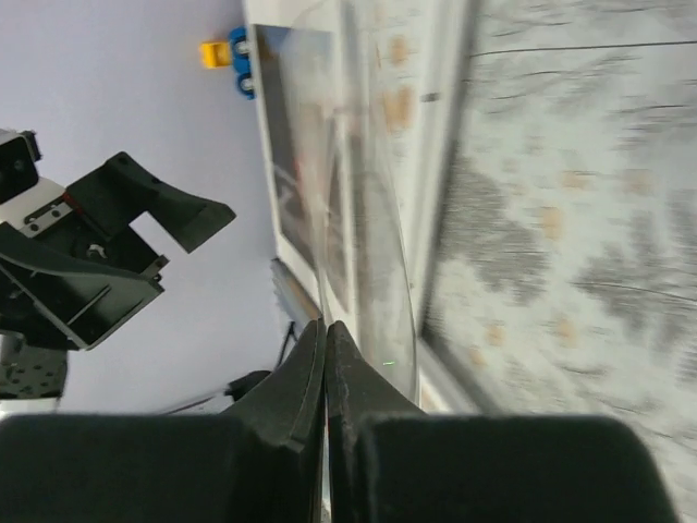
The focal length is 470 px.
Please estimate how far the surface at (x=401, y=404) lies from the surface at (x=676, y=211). ~16.1cm.
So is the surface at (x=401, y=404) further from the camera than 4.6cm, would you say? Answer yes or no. Yes.
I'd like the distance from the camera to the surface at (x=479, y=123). ~27.1cm.
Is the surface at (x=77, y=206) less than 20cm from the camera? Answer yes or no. No.
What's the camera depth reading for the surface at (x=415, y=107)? ~32.7cm.
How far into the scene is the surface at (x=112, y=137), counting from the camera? ~68.2cm.
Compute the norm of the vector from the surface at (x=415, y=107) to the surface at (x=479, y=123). ~6.8cm.
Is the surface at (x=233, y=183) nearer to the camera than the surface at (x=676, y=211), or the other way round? The surface at (x=676, y=211).
